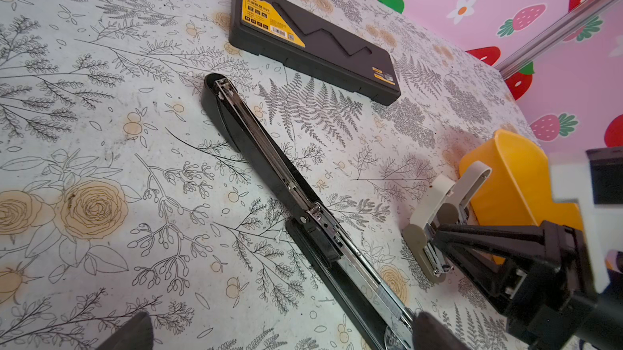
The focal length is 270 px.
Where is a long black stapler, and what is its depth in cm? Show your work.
Position in the image: (376, 310)
Edges: (289, 234), (326, 208)
Size in pixels = √((326 − 289)² + (234 − 208)²) = 45 px
Physical size ≈ 3.9 cm
Distance from the camera = focal length × physical size / size in pixels = 270 × 3.9 / 45 = 23.4 cm
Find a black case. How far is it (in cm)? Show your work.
Position in the image: (336, 57)
Edges: (232, 8), (400, 93)
Size in pixels = √((400 − 232)² + (93 − 8)²) = 188 px
Physical size ≈ 24.8 cm
Distance from the camera = focal length × physical size / size in pixels = 270 × 24.8 / 188 = 35.6 cm
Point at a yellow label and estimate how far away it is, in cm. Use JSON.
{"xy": [257, 14], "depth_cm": 30.5}
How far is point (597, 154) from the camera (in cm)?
18.4
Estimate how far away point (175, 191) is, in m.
0.21
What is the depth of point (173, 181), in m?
0.21
